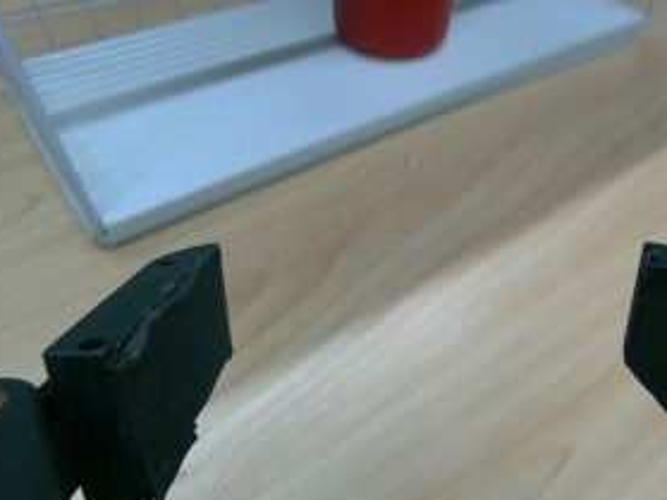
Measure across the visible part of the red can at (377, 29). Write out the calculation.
Physical size ≈ 7.3 cm
Edge pixels: (335, 29), (445, 29)
Size in the image = 445 - 335 = 110 px
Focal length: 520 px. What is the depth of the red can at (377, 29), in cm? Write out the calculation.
Depth = focal length · physical size / size in the image = 520 · 7.3 / 110 = 34.5 cm
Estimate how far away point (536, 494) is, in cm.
18.0
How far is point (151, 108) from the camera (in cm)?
28.8
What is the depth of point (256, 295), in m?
0.222
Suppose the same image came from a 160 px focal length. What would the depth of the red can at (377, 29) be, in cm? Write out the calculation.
Depth = focal length · physical size / size in the image = 160 · 7.3 / 110 = 10.6 cm
